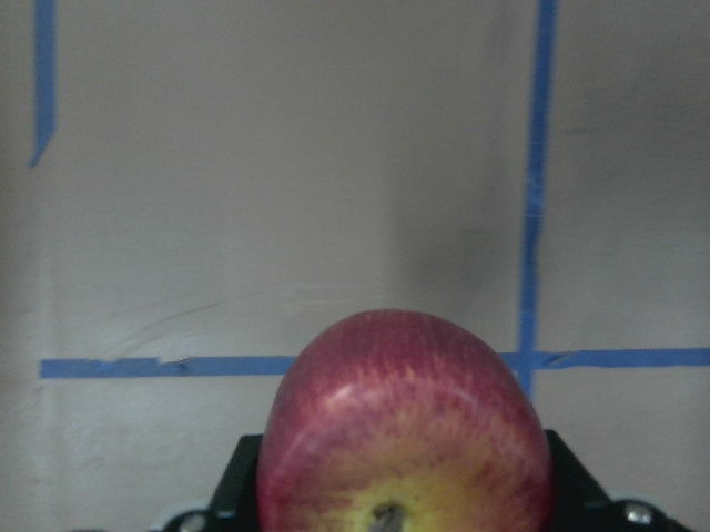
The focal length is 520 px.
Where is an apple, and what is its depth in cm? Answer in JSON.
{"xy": [403, 429], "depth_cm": 11.9}
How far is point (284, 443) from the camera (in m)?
0.125
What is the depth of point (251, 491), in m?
0.129
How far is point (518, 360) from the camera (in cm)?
28.6
